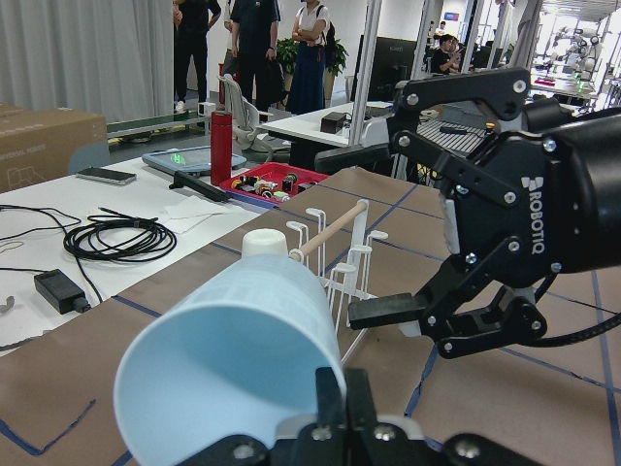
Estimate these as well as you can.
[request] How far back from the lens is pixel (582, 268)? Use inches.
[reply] Approx. 8.7 in
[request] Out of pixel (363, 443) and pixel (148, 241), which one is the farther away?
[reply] Pixel (148, 241)
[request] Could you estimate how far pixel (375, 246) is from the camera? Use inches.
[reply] Approx. 38.7 in
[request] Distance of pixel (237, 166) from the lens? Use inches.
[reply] Approx. 59.0 in
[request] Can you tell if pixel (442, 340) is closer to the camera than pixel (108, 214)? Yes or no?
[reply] Yes
